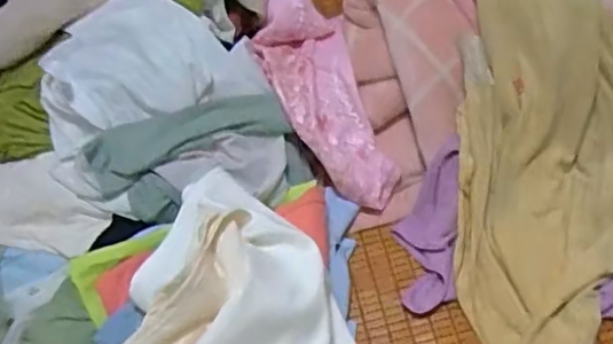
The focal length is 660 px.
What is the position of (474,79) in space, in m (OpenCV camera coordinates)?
(0.274, -0.149, 1.057)

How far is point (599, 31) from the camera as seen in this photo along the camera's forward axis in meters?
1.006

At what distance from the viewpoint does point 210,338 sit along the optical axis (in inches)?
32.29

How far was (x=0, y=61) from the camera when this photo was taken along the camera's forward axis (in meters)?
1.251

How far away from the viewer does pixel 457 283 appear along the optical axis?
3.260 ft

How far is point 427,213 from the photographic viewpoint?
1.055m

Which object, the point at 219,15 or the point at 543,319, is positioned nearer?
the point at 543,319

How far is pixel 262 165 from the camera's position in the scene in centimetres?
106.0

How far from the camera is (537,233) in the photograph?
3.239 ft

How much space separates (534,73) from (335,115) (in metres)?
0.331

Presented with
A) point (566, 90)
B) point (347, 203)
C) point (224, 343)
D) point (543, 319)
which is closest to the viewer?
point (224, 343)

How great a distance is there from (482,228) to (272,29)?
1.638 feet

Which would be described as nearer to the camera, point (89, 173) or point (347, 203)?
point (89, 173)

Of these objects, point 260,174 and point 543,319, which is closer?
point 543,319

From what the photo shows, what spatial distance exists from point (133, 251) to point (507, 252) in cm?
56.0

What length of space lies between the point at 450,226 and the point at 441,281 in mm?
90

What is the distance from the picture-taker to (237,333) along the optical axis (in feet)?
2.682

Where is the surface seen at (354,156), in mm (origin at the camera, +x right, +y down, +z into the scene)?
(83, -25, 1110)

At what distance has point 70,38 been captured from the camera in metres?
1.120

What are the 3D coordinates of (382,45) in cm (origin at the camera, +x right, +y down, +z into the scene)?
(12.8, -21.1, 110.9)

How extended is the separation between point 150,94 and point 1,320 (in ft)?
1.355

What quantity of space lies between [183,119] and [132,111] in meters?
0.095

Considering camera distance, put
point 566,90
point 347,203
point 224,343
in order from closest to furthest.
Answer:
point 224,343, point 566,90, point 347,203
